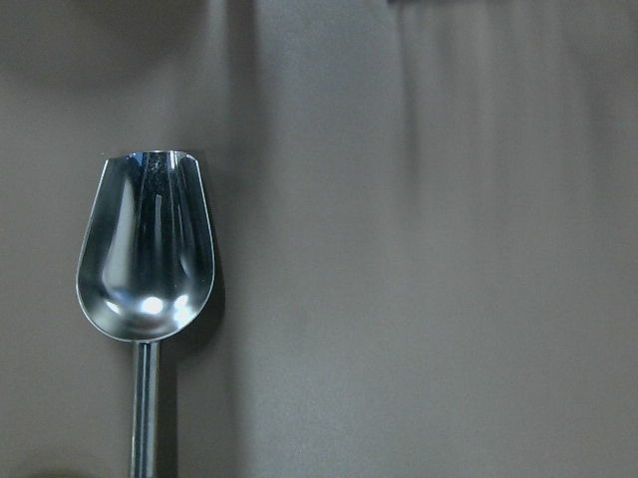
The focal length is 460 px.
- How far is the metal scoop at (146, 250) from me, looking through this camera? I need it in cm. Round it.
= 33
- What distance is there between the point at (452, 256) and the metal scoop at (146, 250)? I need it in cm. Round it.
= 23
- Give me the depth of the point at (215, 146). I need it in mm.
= 363
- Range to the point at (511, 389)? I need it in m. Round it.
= 0.36
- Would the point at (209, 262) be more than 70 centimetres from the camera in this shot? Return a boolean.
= false
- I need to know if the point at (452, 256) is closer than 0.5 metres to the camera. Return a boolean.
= true
